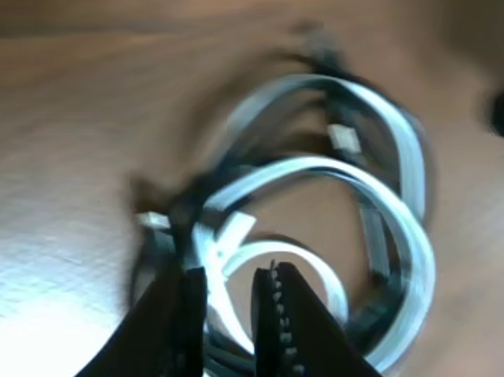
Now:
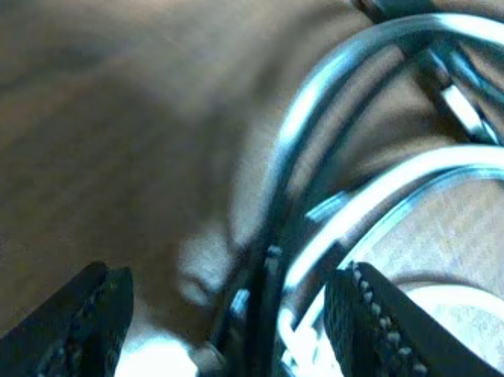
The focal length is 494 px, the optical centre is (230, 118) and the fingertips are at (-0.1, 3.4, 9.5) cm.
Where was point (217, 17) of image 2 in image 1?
[219, 35]
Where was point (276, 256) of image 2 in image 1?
[207, 185]
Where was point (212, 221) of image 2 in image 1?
[177, 154]
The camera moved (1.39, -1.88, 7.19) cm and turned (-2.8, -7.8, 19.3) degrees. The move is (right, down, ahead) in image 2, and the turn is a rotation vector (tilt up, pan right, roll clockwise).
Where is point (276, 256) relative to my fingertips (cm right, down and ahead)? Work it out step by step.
Match in image 1: (207, 185)
Lens distortion: small
Corrected for the turn = (207, 185) rotated by (2.8, 7.8, -19.3) degrees = (293, 154)
Parallax in y = 154 - 256 = -102 px
Pixels from centre = 154 - 118 = 36 px
Depth = (focal length · move down - pixels from centre · move ahead) / parallax = (494 · (-1.88) - 36 · 7.19) / (-102) = (-928.72 - 258.84) / (-102) = -1187.56 / (-102) = 11.6 cm
Right of the camera = (x - centre x) · depth / focal length = (276 - 230) · 11.6 / 494 = 1.1 cm
Down from the camera = (y - centre y) · depth / focal length = (256 - 118) · 11.6 / 494 = 3.2 cm
Offset = (right, down, depth) - fingertips = (1.1, 3.2, 11.6) - (-0.1, 3.4, 9.5) = (1.2, -0.2, 2.1) cm
Between the fingers? no
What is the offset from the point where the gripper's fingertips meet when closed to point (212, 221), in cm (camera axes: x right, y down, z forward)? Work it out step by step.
Match in image 1: (177, 154)
Lens distortion: small
Corrected for the turn = (177, 154) rotated by (2.8, 7.8, -19.3) degrees = (254, 134)
Parallax in y = 134 - 221 = -87 px
Pixels from centre = 134 - 118 = 16 px
Depth = (focal length · move down - pixels from centre · move ahead) / parallax = (494 · (-1.88) - 16 · 7.19) / (-87) = (-928.72 - 115.04) / (-87) = -1043.76 / (-87) = 12.0 cm
Right of the camera = (x - centre x) · depth / focal length = (212 - 230) · 12.0 / 494 = -0.4 cm
Down from the camera = (y - centre y) · depth / focal length = (221 - 118) · 12.0 / 494 = 2.5 cm
Offset = (right, down, depth) - fingertips = (-0.4, 2.5, 12.0) - (-0.1, 3.4, 9.5) = (-0.3, -0.9, 2.5) cm
Between the fingers? no
